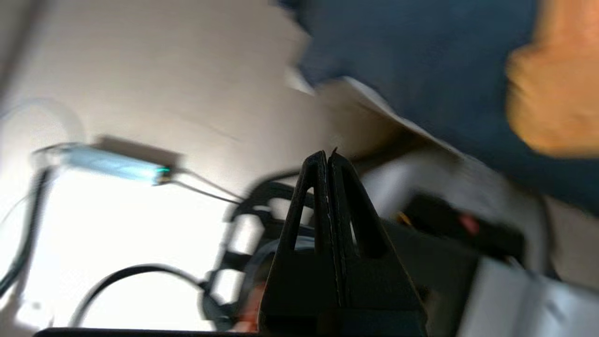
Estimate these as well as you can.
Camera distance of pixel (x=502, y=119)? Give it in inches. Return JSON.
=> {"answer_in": 14.1}
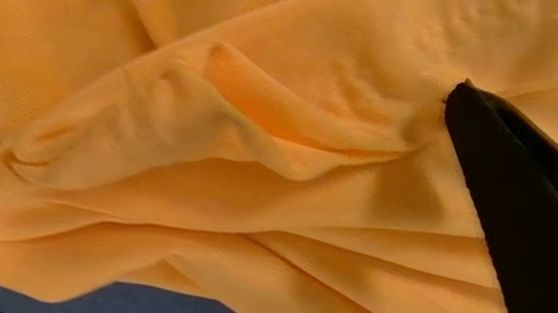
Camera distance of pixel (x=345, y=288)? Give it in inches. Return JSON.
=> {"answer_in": 5.8}
